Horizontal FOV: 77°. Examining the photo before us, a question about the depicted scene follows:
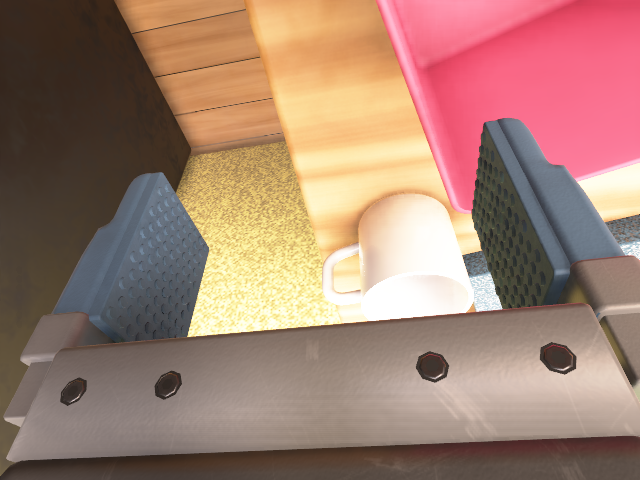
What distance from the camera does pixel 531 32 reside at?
0.772ft

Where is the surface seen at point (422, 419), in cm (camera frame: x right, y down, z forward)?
(1.4, 2.5, 5.6)

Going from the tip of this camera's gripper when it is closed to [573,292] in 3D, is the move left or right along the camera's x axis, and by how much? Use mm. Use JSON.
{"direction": "right", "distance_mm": 46}

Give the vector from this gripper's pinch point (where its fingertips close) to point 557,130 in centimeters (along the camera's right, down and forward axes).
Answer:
(10.7, -3.5, 5.2)

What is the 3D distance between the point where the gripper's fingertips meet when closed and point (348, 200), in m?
0.236

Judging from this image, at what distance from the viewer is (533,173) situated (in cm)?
9.2

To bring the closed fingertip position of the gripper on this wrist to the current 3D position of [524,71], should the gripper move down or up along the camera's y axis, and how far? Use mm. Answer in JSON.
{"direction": "up", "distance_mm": 77}

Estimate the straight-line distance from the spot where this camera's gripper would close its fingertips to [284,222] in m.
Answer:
0.796

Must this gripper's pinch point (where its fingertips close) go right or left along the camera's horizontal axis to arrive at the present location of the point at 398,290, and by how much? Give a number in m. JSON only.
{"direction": "right", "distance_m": 0.074}

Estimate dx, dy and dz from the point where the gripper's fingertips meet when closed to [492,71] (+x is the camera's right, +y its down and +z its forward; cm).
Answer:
(9.8, -8.2, 10.0)

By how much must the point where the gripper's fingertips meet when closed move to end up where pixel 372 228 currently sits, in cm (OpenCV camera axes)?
(4.4, 0.5, 21.6)

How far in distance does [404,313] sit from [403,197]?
0.106 m

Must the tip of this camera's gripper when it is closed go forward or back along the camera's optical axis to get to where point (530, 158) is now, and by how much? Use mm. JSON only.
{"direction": "back", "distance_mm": 35}

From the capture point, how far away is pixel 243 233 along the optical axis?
0.923m

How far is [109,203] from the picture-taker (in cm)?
78.9

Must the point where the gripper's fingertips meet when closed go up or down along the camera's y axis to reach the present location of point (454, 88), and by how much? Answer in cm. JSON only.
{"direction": "up", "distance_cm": 7.5}

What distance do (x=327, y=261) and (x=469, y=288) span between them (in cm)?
12.8

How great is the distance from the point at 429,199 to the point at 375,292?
0.317ft

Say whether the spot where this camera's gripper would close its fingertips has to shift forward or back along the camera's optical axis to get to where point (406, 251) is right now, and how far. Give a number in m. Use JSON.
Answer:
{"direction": "forward", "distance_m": 0.178}

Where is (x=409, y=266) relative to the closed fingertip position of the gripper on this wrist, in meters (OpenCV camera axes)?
(0.065, 0.034, 0.168)
